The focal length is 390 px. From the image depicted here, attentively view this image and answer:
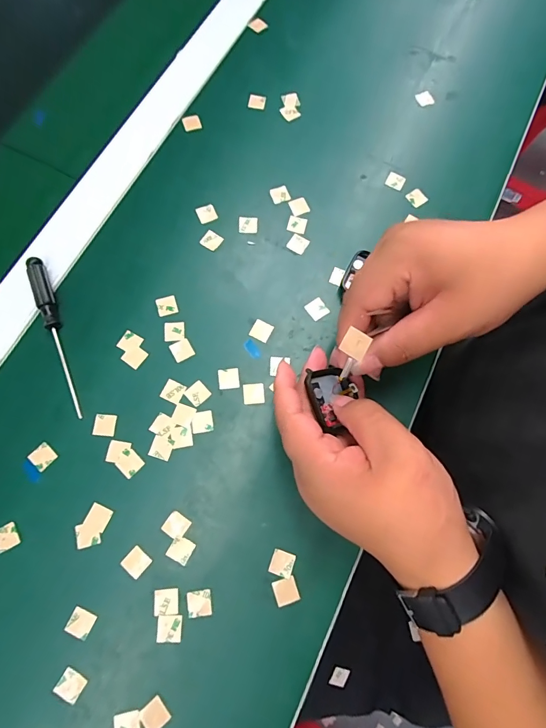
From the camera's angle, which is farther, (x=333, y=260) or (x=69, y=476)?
(x=333, y=260)

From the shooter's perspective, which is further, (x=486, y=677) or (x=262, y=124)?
(x=262, y=124)

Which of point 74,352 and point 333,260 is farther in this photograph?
point 333,260

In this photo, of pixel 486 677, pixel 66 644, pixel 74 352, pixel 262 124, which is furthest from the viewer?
pixel 262 124

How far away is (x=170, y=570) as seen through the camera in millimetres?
263

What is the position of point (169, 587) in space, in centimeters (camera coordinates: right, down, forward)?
(-6.9, 14.9, 25.9)

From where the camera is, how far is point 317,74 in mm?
388

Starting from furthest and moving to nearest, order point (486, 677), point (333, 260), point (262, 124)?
point (262, 124), point (333, 260), point (486, 677)

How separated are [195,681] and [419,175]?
431 mm

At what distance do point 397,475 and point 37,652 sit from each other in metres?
0.25

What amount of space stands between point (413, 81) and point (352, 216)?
175 millimetres

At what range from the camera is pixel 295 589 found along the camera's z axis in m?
0.26

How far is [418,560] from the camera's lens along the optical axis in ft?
0.69

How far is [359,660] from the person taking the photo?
13.72 inches

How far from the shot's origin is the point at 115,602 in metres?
0.26

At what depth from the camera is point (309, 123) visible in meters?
0.37

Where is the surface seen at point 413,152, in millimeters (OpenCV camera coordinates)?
(131, -198, 366)

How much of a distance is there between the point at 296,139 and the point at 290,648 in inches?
16.20

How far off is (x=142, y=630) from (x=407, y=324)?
0.26 m

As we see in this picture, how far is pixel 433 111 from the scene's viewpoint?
38.1cm

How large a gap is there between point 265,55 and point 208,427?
372 millimetres

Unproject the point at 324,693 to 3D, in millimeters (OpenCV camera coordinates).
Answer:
(45, 287, 340)

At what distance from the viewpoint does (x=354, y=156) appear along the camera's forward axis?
0.36 m
